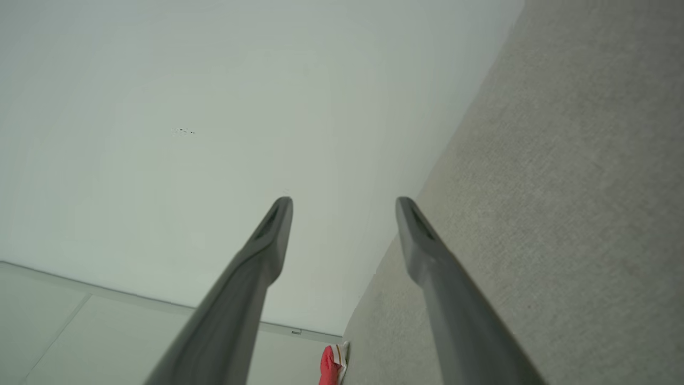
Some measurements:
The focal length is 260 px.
Q1. Assess if the point at x=581, y=254 is at a larger distance from the camera than the garment located at x=332, y=364.
A1. No.

Q2. What is the Euclidean distance between the garment located at x=332, y=364 and the point at x=218, y=162, in inches?
A2. About 21.2 in.

Q3. The point at x=316, y=121 is how far from the camera, in inches?
A3. About 22.8 in.

